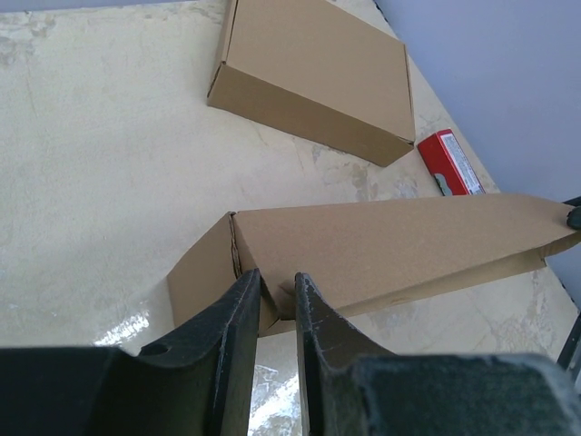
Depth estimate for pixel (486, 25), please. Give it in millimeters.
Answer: 596 mm
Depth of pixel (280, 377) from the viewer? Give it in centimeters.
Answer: 33.7 cm
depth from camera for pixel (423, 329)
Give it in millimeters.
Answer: 439 mm
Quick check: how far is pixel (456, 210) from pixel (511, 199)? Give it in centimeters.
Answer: 6.7 cm
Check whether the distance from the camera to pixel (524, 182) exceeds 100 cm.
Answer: no
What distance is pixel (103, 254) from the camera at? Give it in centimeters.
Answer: 30.4 cm
